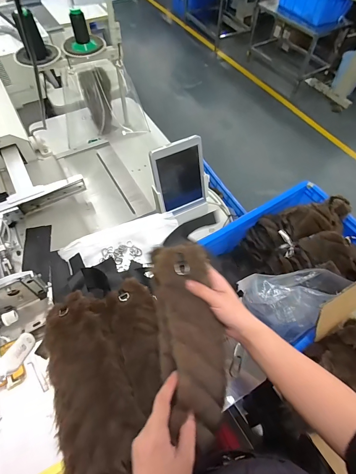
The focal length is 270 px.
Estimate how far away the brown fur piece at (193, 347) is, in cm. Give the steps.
Edge pixels: (183, 244), (203, 453)
Real span ≈ 29.1 cm
Span in pixels = √((203 - 183)² + (453 - 244)²) = 210 px
Depth = focal length × real span / span in pixels = 270 × 29.1 / 210 = 37.4 cm
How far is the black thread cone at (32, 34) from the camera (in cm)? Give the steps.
Edge pixels: (22, 9), (43, 60)
Real span ≈ 14.6 cm
Span in pixels = √((43 - 22)² + (60 - 9)²) = 55 px
Depth = focal length × real span / span in pixels = 270 × 14.6 / 55 = 71.7 cm
